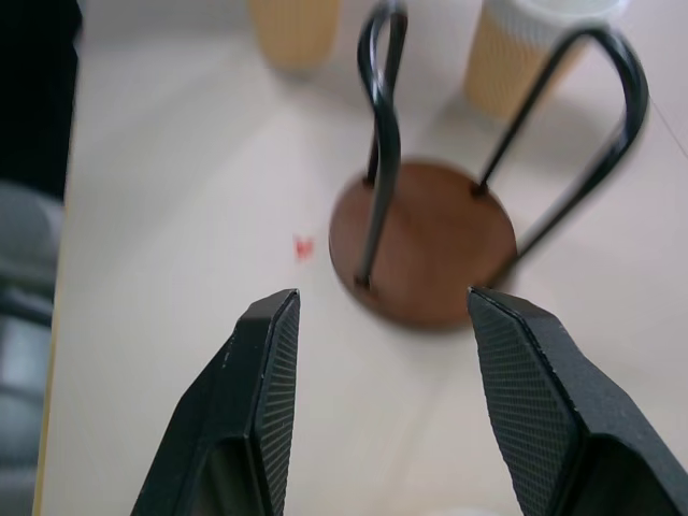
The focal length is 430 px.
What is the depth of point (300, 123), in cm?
27.8
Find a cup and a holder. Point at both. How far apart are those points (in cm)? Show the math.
Cup: at (295, 29), depth ≈ 25.5 cm
Holder: at (421, 233), depth ≈ 24.0 cm
Difference across the image ≈ 14.5 cm
Depth difference = 25.5 − 24.0 = 1.5 cm
Straight-line distance = √(difference across the image² + depth difference²) = √(14.5² + 1.5²) = 14.6 cm
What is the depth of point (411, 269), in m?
0.23
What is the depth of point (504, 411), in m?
0.08
